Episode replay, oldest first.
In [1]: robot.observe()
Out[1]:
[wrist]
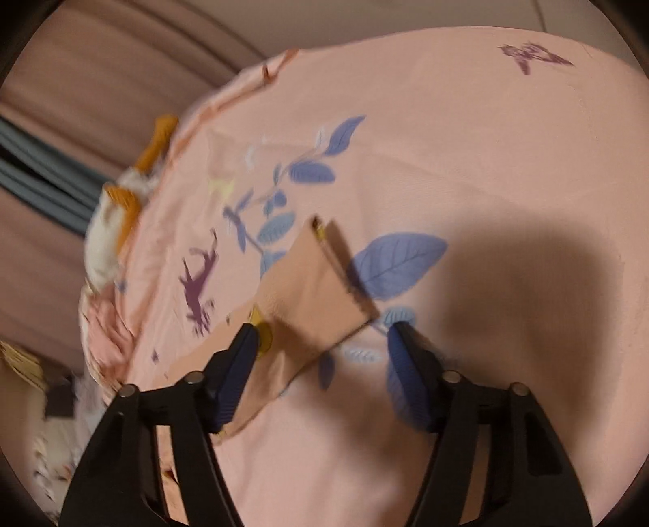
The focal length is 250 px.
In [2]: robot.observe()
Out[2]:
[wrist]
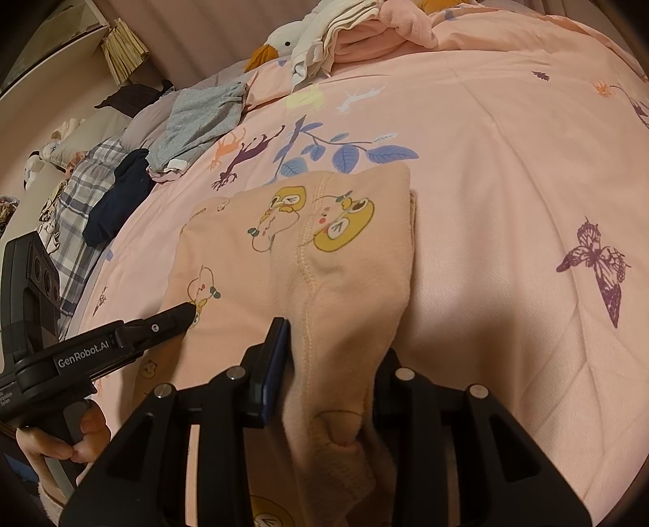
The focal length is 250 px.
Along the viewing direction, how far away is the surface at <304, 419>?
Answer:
Around 73 millimeters.
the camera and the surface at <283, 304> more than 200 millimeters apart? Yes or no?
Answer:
No.
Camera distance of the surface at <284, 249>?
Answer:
Around 127 millimeters.
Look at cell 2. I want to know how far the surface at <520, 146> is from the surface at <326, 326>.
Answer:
Around 184 millimeters.
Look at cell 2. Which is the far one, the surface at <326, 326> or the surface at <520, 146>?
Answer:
The surface at <520, 146>.
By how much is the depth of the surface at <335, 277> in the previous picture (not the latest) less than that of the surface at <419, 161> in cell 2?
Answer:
40 millimeters.
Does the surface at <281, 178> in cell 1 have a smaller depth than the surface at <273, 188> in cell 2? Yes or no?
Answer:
No.
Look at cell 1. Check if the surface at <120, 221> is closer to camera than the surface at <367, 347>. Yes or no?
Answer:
No.
